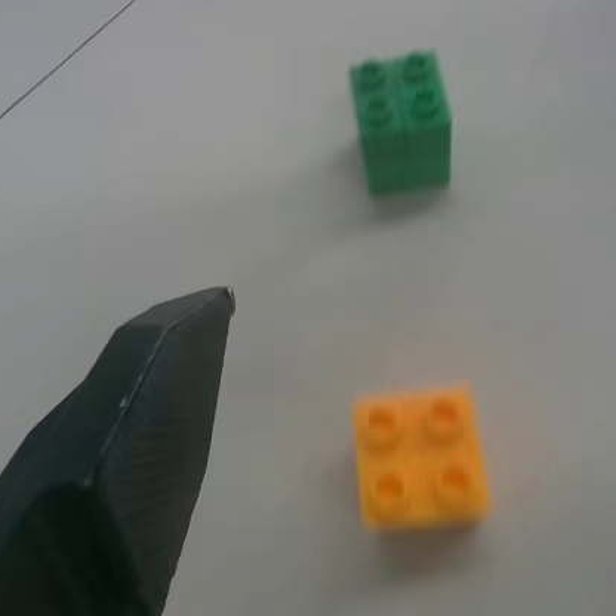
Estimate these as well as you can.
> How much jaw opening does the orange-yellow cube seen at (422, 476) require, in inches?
1.3 inches.
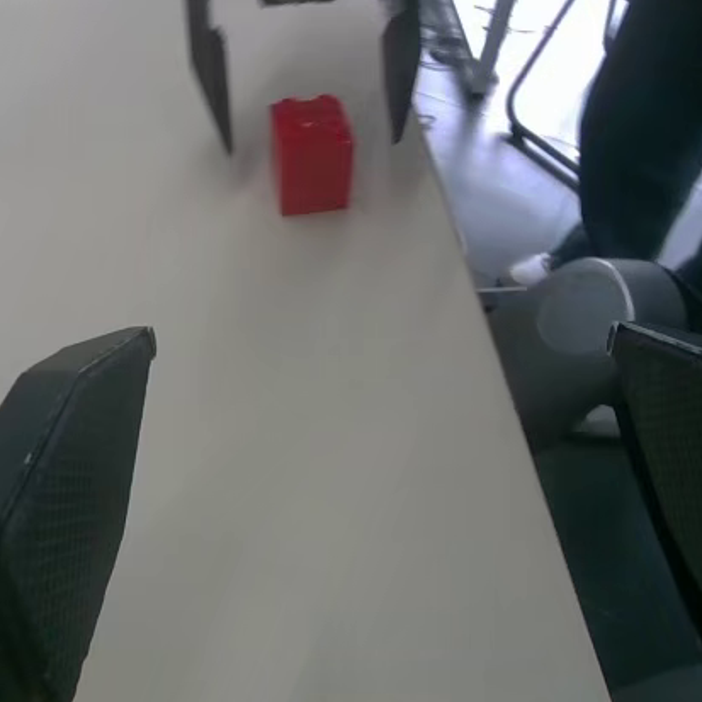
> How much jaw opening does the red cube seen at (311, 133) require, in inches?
1.3 inches.
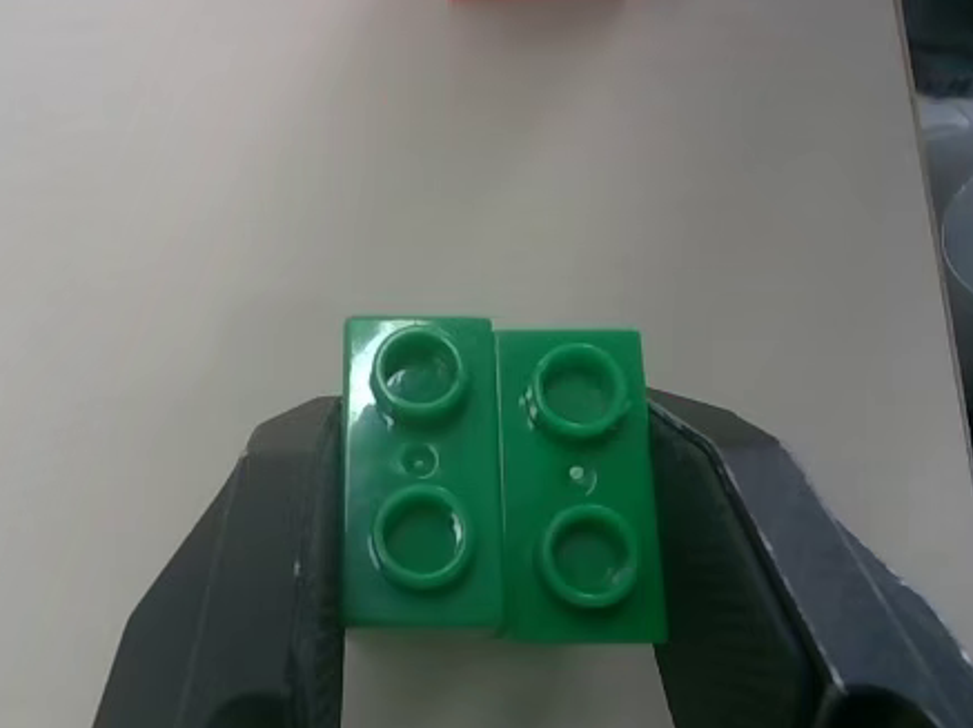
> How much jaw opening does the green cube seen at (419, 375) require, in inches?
0.6 inches.
